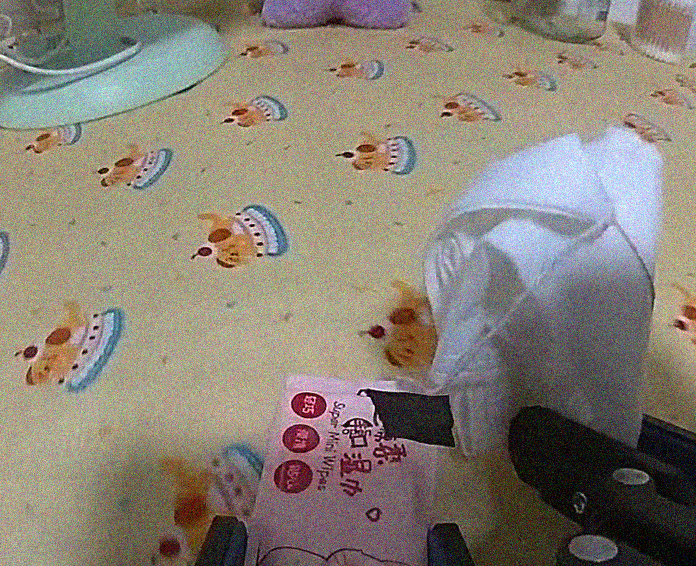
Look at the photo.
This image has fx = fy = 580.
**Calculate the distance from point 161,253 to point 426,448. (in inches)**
5.2in

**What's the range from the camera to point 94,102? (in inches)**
12.4in

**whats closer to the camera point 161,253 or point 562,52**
Point 161,253

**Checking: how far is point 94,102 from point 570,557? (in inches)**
13.4in

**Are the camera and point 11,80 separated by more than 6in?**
Yes

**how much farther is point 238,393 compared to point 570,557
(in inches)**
3.8in

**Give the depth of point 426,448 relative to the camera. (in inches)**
5.4in

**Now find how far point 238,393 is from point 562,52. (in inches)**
15.9in

